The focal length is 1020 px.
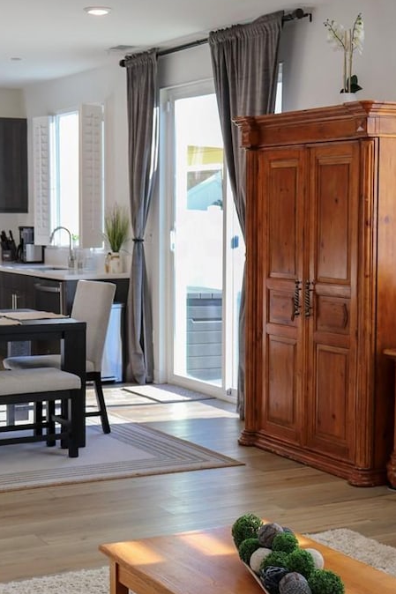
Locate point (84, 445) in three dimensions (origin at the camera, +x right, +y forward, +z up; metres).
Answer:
(-0.65, 5.81, -0.85)

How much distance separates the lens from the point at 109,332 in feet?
27.0

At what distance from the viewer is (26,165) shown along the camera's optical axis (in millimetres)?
10553

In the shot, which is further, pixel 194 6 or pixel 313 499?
pixel 194 6

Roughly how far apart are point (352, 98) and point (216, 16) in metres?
1.52

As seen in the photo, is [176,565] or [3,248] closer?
[176,565]

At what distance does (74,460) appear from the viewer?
18.2 ft

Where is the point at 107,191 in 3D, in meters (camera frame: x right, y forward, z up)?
(-0.79, 8.92, 0.91)

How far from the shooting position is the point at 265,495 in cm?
489

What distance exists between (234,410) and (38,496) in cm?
246

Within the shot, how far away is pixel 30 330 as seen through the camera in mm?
5607

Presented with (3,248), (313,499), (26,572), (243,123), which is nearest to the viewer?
(26,572)

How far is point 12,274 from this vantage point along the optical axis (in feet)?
30.2

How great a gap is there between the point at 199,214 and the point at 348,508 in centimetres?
357

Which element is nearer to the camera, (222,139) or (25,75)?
(222,139)

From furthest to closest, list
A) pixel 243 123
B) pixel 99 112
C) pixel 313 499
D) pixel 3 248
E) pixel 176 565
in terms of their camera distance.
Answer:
1. pixel 3 248
2. pixel 99 112
3. pixel 243 123
4. pixel 313 499
5. pixel 176 565

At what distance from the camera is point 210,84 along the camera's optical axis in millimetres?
7466

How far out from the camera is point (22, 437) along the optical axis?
222 inches

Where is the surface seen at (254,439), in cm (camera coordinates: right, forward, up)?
(33, 597, -83)

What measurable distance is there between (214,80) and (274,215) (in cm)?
166

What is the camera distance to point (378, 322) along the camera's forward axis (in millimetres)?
5080

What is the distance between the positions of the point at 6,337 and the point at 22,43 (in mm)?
3050

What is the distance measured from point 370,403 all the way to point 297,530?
1.00 meters
